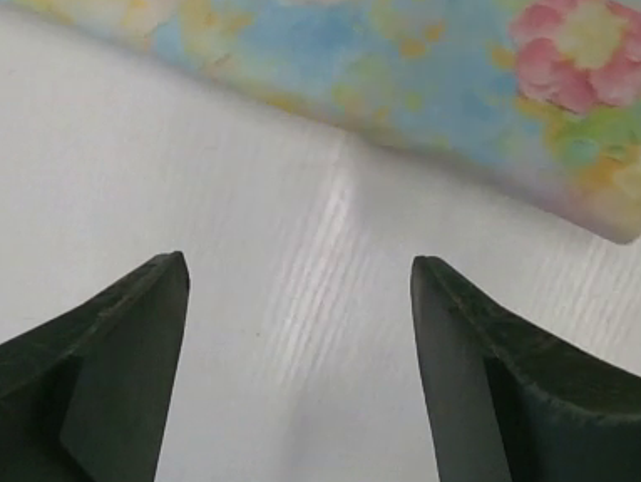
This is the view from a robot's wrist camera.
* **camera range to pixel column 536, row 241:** 23.3 cm
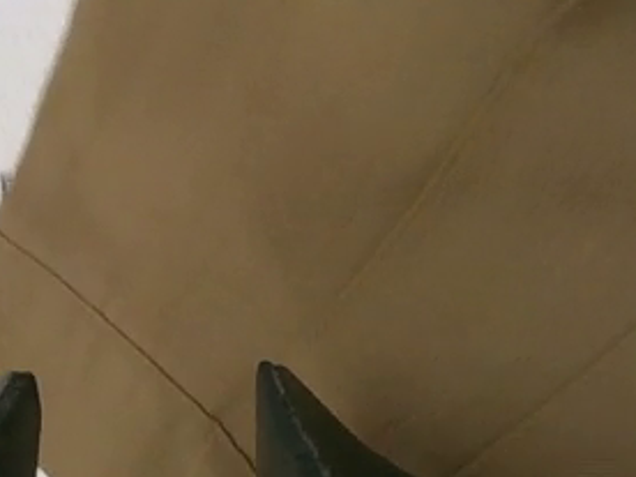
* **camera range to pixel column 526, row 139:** 17.0 cm
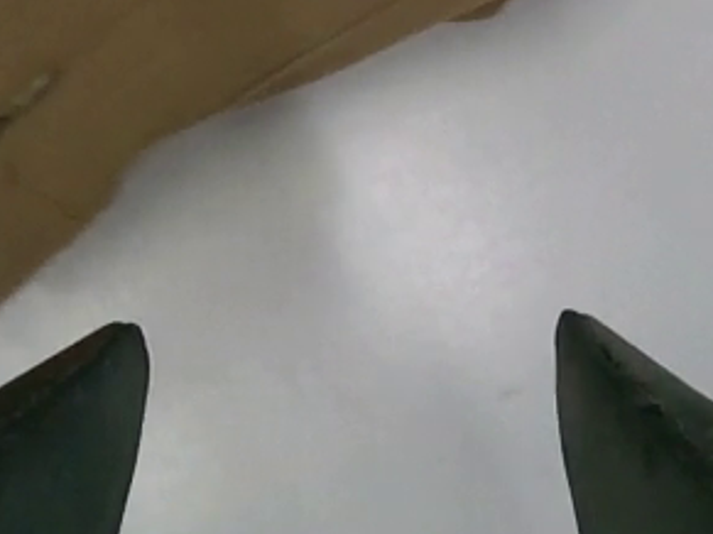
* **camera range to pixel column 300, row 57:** 23.5 cm
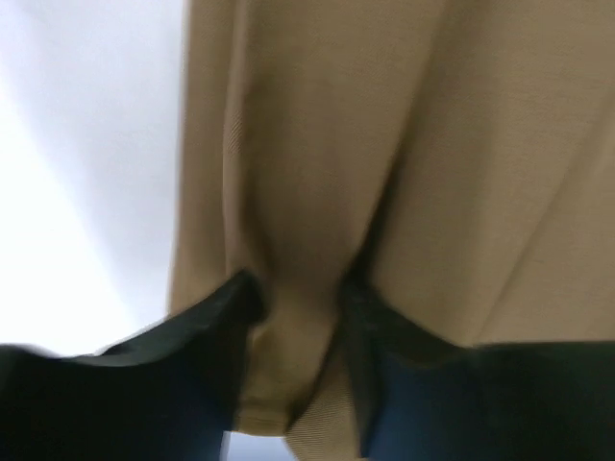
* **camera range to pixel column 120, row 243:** 15.1 cm
